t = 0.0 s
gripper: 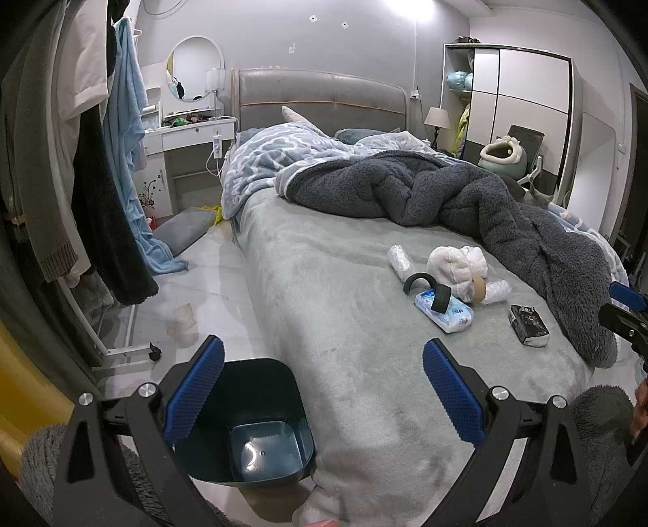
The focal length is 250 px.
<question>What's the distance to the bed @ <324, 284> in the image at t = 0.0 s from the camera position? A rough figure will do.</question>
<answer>~15 inches</answer>
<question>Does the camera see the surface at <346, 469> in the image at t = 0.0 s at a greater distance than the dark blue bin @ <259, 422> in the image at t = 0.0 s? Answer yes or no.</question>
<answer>no</answer>
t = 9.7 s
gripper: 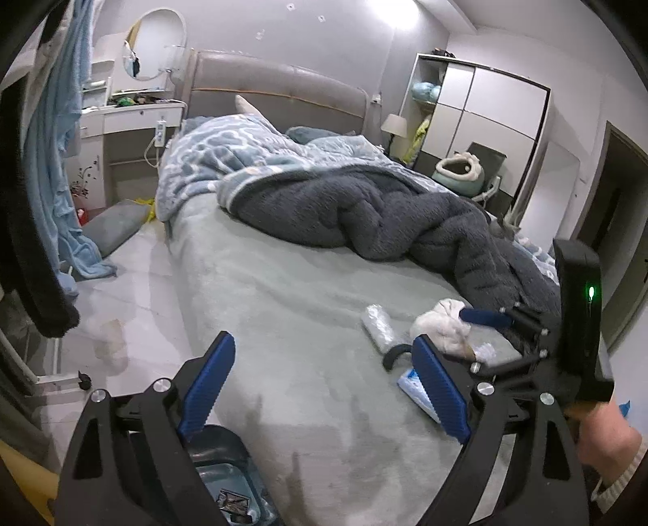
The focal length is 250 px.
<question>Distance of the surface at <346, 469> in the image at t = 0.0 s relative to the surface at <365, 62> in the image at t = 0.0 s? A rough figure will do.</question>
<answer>~99 inches</answer>
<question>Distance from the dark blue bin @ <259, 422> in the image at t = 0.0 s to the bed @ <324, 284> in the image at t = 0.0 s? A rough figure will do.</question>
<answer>~18 inches</answer>
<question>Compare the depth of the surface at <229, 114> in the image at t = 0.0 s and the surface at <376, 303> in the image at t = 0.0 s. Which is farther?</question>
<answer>the surface at <229, 114> in the image at t = 0.0 s</answer>
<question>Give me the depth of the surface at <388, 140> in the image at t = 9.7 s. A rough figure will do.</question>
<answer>~91 inches</answer>
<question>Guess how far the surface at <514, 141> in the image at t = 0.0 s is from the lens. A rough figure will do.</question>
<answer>~51 inches</answer>
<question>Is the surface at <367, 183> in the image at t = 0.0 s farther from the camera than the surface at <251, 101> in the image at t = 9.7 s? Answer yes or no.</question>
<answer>no</answer>
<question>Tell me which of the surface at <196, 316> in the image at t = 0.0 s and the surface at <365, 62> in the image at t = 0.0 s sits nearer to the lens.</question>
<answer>the surface at <196, 316> in the image at t = 0.0 s</answer>
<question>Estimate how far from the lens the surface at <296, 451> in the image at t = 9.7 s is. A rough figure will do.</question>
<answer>~7 inches</answer>
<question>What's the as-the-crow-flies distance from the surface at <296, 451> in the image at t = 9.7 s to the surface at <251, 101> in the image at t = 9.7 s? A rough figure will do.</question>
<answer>~70 inches</answer>
